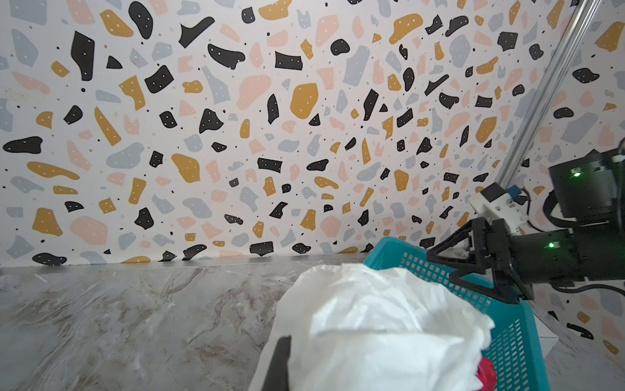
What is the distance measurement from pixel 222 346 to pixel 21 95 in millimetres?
452

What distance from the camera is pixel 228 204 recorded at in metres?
0.563

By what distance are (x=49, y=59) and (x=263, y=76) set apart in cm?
30.8

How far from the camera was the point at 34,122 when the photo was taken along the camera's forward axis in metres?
0.390

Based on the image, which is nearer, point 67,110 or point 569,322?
point 67,110

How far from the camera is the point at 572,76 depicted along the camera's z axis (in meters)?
0.696

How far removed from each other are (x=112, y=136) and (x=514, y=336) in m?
0.706

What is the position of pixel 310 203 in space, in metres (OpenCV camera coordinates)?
(-0.008, 0.019, 0.639)

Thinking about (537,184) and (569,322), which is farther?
(537,184)

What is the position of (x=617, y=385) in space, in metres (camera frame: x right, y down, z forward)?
(0.549, 0.319, 0.520)

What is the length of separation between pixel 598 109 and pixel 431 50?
1.359 feet

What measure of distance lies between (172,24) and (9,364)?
483mm

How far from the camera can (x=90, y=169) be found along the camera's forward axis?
1.454ft

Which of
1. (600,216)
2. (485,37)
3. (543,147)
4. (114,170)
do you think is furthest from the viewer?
(543,147)

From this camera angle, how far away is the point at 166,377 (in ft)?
1.153

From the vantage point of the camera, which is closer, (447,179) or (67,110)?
(67,110)

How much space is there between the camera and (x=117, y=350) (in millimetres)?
366

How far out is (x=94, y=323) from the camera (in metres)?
0.390

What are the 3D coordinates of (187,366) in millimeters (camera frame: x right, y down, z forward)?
(-176, 225, 371)

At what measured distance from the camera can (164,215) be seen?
523 mm

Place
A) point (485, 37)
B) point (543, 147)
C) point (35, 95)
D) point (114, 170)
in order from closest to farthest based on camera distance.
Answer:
point (35, 95) < point (114, 170) < point (485, 37) < point (543, 147)

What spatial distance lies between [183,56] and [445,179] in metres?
0.670

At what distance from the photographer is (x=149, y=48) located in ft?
1.343
